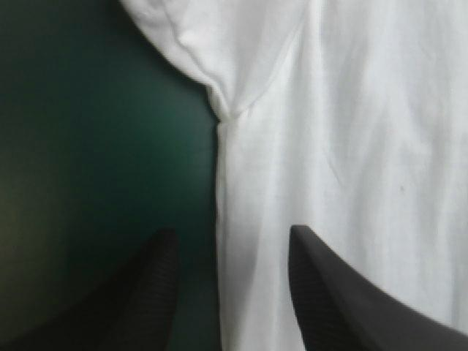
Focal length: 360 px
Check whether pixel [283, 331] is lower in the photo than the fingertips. yes
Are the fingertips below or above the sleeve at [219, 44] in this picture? below
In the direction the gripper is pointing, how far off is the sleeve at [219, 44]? 5.0 centimeters
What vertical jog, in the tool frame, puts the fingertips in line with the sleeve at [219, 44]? up 6.3 centimeters
